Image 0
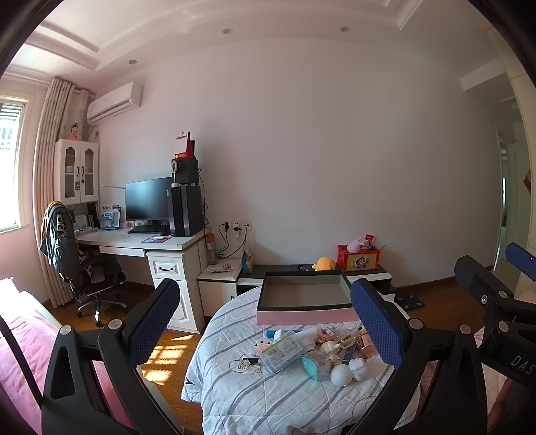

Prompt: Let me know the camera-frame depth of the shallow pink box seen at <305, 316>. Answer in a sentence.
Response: The shallow pink box seen at <305, 316> sits about 0.49 m away.

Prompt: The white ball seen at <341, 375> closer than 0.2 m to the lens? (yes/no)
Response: No

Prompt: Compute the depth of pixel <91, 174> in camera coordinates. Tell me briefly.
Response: Depth: 1.76 m.

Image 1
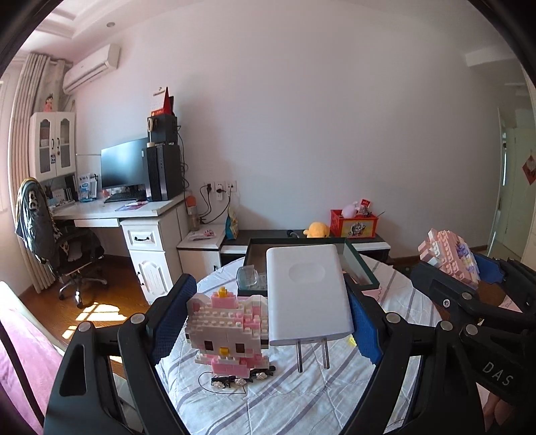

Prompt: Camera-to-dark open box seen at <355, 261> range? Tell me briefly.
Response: Close to 0.49 m.

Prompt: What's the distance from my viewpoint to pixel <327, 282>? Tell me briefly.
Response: I'd estimate 0.09 m.

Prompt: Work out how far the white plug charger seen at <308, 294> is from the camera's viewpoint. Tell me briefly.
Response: The depth is 0.09 m.

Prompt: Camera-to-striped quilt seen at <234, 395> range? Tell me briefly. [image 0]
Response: Estimated at 0.28 m.

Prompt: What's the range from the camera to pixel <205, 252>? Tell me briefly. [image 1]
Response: 1.29 m.

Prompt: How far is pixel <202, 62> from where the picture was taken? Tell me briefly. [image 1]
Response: 1.25 m, roughly.

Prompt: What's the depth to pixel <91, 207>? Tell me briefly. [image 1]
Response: Around 1.25 m.

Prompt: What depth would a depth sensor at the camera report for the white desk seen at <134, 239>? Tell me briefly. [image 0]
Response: 1.40 m.

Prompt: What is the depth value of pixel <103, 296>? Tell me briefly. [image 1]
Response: About 1.28 m from the camera.

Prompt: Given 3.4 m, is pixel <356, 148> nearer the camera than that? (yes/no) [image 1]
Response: Yes

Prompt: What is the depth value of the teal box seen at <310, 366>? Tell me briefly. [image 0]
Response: 0.31 m from the camera.

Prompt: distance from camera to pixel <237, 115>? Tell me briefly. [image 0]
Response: Approximately 1.64 m.

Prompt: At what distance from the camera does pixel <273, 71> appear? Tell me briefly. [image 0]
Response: That's 1.55 m.

